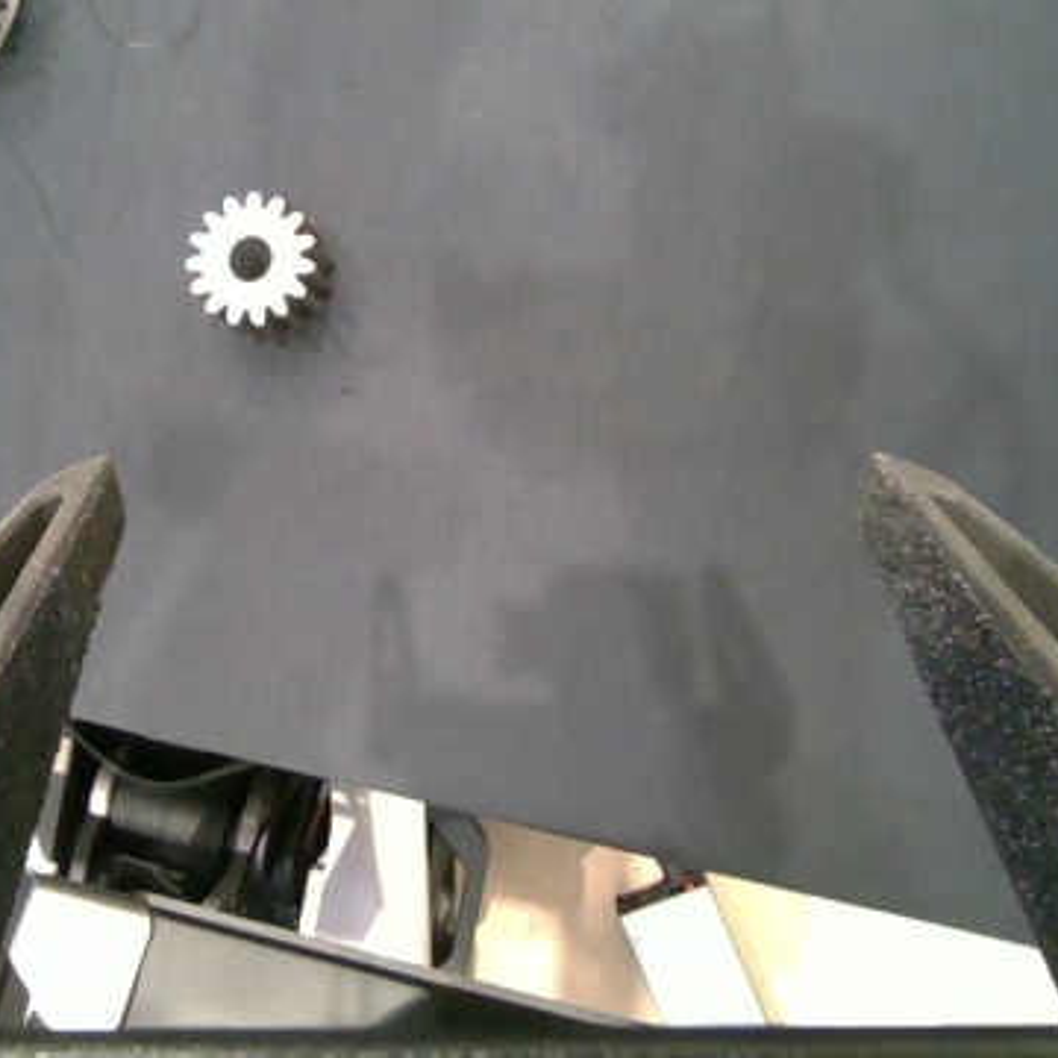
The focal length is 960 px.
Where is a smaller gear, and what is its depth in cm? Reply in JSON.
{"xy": [260, 263], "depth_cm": 30.9}
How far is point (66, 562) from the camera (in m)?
0.105
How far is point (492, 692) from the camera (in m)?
0.307
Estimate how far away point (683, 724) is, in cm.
29.6
